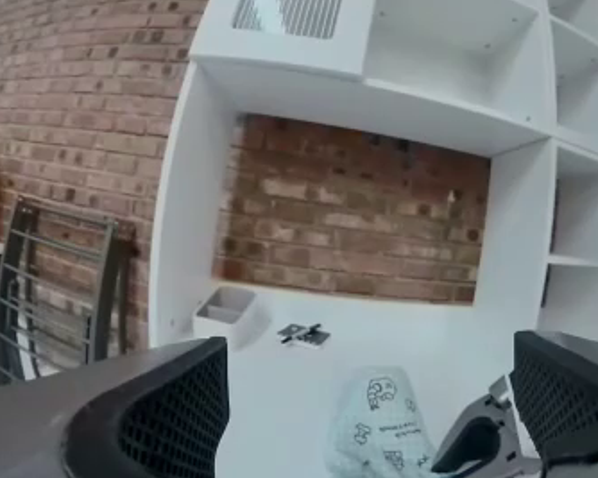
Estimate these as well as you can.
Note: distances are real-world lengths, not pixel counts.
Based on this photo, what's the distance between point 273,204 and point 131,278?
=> 47.9 cm
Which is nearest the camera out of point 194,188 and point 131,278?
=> Point 194,188
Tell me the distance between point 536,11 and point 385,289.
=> 82.4 cm
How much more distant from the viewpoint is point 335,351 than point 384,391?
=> 22.3 cm
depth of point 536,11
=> 33.1 cm
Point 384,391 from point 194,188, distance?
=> 47.4 cm
